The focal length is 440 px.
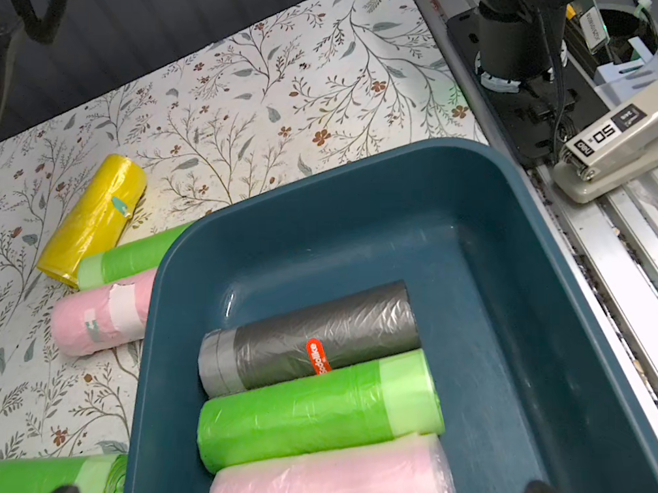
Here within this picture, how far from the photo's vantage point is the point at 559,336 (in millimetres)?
233

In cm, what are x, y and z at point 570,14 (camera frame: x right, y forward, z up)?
(20.2, 39.2, 18.4)

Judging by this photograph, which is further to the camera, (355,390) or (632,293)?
(632,293)

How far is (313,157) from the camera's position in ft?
1.40

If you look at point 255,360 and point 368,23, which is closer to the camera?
point 255,360

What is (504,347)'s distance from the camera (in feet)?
0.92

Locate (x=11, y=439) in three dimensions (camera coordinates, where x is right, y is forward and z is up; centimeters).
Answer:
(-27.4, 35.5, -15.6)

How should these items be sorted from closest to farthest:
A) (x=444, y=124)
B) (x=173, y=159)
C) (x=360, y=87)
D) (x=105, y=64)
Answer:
(x=444, y=124)
(x=360, y=87)
(x=173, y=159)
(x=105, y=64)

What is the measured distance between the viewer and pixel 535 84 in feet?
1.22

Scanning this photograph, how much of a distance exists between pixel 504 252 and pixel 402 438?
0.417 feet

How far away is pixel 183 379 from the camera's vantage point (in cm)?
29.1

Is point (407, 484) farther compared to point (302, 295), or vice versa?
point (302, 295)

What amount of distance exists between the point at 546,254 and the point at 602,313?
0.276 ft

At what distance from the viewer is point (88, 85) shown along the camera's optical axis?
662 mm

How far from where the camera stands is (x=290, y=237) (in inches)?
13.26

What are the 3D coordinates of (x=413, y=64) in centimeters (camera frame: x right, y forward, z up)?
(8.3, 45.2, 17.1)

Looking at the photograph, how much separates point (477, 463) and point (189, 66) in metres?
0.56

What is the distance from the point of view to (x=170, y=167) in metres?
0.48

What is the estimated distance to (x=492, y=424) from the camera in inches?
10.27

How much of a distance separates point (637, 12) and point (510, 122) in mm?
146

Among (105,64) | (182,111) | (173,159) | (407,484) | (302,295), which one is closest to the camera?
(407,484)

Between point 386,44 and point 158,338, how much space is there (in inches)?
14.60

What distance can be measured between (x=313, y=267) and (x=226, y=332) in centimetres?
8.5
